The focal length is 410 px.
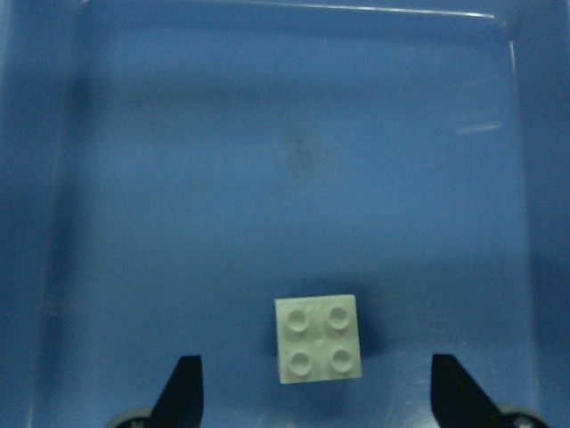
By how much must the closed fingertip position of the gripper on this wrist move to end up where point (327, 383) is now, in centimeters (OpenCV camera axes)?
(0.6, 1.9, 2.7)

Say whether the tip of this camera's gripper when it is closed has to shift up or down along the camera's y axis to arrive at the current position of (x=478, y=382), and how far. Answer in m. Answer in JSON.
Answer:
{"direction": "down", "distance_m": 0.019}

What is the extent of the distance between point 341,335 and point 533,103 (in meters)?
0.145

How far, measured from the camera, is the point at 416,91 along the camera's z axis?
21.2cm

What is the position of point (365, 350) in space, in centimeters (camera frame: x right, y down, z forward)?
(3.6, 6.2, 19.0)

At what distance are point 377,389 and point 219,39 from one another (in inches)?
7.33

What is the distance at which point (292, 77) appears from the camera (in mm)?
210

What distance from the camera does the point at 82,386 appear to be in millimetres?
181

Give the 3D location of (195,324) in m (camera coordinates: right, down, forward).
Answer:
(-0.042, 0.049, 0.188)

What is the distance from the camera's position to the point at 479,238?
0.201m

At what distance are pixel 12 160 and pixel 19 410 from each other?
10.4cm

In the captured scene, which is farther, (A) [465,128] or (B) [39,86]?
(A) [465,128]

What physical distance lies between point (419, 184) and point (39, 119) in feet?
0.588

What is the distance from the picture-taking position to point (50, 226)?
0.188 meters

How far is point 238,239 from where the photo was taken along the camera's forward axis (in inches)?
7.67

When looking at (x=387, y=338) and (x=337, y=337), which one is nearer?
(x=337, y=337)

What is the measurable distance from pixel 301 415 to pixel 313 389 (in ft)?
0.040

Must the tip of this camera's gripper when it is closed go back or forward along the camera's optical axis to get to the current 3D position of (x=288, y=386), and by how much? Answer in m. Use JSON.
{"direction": "forward", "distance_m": 0.026}

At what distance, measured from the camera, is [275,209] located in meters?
0.198

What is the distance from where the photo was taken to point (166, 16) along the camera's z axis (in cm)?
21.1

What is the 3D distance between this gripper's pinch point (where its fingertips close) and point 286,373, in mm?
16

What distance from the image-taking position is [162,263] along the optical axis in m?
0.191

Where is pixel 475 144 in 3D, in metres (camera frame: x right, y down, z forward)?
(0.095, -0.036, 0.208)

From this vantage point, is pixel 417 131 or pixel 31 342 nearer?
pixel 31 342

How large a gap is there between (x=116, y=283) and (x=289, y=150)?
10.3 centimetres
